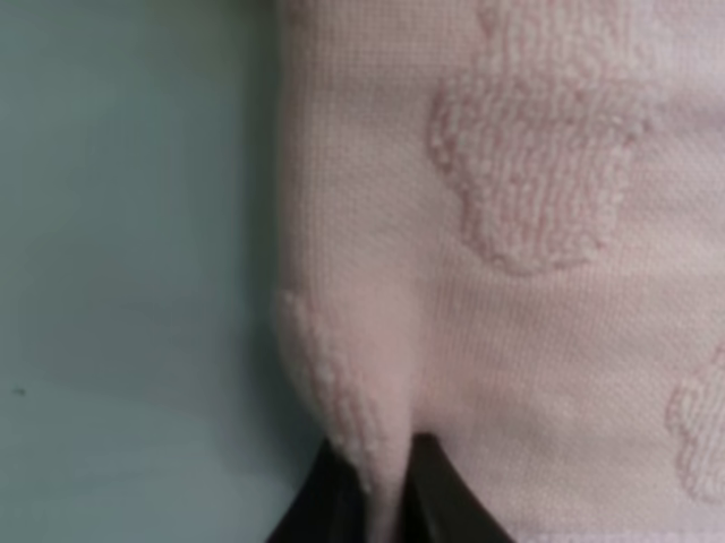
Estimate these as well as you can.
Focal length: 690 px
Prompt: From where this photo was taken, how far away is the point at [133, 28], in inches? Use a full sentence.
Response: The point at [133, 28] appears at a camera distance of 4.0 inches.

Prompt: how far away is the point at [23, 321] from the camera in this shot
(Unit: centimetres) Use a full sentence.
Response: The point at [23, 321] lies at roughly 11.6 centimetres from the camera.

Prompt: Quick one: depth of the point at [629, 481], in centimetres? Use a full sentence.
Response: From the viewpoint of this photo, the point at [629, 481] is 12.2 centimetres away.

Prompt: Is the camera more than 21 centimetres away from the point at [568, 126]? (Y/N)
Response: N

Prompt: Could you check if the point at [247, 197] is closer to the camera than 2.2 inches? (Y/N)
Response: N

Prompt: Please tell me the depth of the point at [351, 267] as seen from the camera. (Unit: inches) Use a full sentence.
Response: In camera coordinates, the point at [351, 267] has a depth of 4.1 inches.

